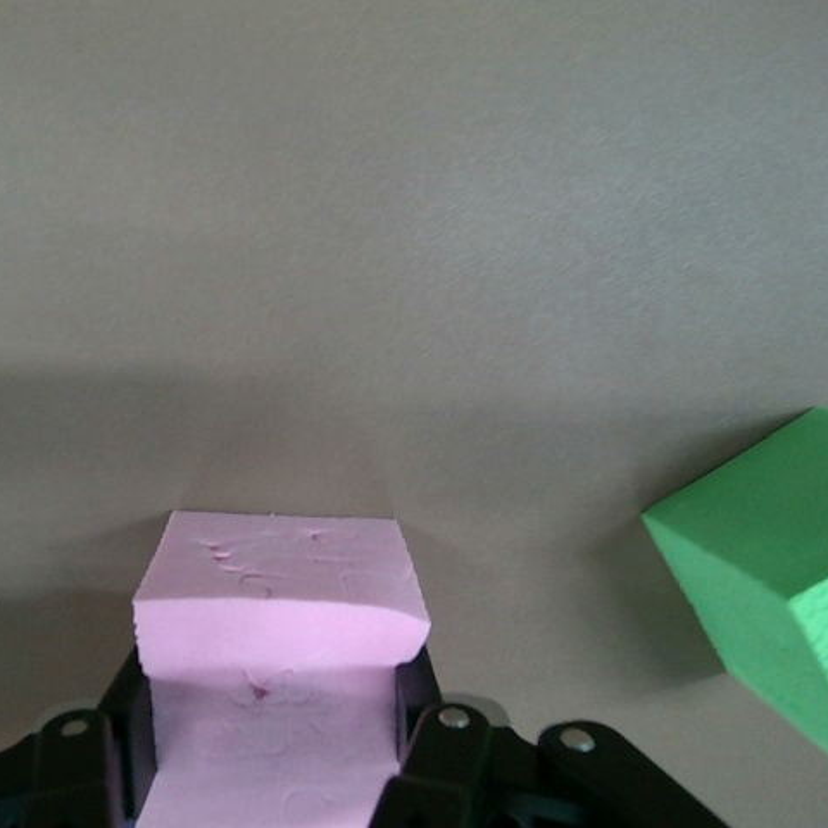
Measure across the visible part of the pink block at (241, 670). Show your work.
Actual span ≈ 4.9 cm
Endpoints: (145, 670), (392, 670)
Apparent span = 392 − 145 = 247 px
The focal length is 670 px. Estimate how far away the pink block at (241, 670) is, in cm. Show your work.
Distance from the camera = focal length × actual span / apparent span = 670 × 4.9 / 247 = 13.3 cm
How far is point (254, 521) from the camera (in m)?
0.176
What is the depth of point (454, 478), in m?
0.188
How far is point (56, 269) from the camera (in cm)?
17.8
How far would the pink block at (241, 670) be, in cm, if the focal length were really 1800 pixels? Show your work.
Distance from the camera = focal length × actual span / apparent span = 1800 × 4.9 / 247 = 35.7 cm
